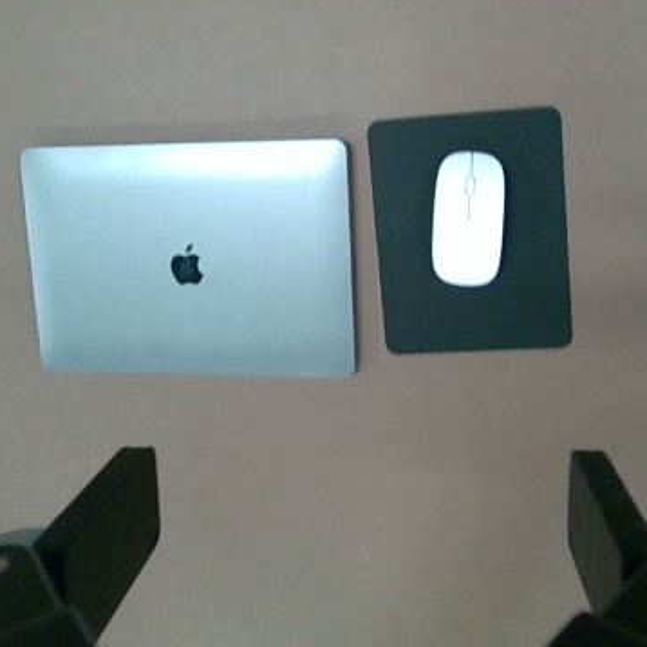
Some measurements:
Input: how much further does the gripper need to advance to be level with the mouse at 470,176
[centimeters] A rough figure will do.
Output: 42 cm
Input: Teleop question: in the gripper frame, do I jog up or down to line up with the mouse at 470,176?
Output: Up
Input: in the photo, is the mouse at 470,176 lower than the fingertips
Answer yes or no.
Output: No
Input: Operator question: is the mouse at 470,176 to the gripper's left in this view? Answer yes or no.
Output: No
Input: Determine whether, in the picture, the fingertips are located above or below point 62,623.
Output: Above
